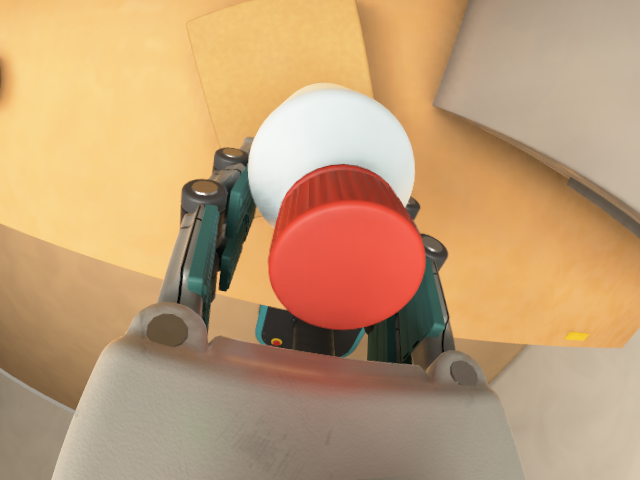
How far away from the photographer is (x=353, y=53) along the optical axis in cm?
19.6

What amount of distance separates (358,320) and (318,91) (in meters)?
0.07

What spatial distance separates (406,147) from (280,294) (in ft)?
0.20

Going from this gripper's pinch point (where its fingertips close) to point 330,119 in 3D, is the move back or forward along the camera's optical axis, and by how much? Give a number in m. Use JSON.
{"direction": "back", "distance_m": 0.073}

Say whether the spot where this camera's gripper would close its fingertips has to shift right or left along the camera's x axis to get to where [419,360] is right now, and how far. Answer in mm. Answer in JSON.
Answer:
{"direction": "right", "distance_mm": 32}

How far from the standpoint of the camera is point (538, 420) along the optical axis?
1.39 metres

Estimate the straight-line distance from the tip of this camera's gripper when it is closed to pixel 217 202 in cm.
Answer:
6.5

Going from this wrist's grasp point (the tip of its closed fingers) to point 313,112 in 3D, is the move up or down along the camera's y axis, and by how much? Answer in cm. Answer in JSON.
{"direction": "up", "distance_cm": 2.0}

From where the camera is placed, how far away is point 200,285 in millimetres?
63

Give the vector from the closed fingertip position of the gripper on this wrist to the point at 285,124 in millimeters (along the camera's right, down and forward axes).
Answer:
(-4, -18, -68)

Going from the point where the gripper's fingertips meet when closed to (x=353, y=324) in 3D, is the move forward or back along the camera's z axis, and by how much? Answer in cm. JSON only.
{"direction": "back", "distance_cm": 9.0}

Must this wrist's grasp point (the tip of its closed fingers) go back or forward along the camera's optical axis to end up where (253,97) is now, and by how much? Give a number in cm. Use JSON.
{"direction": "forward", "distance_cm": 6.4}

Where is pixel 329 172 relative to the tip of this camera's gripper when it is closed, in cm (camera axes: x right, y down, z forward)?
(0.7, 0.1, -9.1)

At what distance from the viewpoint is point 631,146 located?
7.0 centimetres

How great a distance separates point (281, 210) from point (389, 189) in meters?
0.02

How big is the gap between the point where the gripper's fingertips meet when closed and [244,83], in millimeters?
130

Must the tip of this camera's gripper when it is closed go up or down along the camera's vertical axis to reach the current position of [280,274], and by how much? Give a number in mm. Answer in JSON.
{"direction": "down", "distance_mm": 20}

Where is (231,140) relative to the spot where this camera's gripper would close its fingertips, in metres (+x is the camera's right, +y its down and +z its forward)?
(-0.065, -0.065, 0.081)

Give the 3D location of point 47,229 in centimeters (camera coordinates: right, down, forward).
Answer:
(-41.0, -1.6, 33.2)

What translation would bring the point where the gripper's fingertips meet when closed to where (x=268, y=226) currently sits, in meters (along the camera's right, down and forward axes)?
(-0.052, -0.001, 0.191)
